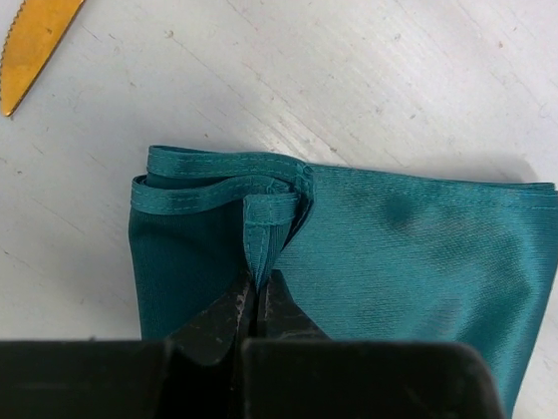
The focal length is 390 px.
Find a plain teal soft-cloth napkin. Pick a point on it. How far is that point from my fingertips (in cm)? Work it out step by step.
Where the fingertips would meet: pixel (262, 278), depth ≈ 14.9 cm
Plain teal soft-cloth napkin: pixel (385, 255), depth ≈ 16.4 cm
Ahead = object depth − fingertip depth = 16.4 − 14.9 = 1.5 cm
Right of the fingertips ≈ 5.1 cm
Down from the fingertips ≈ -0.8 cm
Distance = √(ahead² + right² + down²) = √(1.5² + 5.1² + (-0.8)²) = 5.4 cm
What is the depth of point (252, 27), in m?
0.139
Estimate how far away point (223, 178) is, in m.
0.145
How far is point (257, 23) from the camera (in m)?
0.139
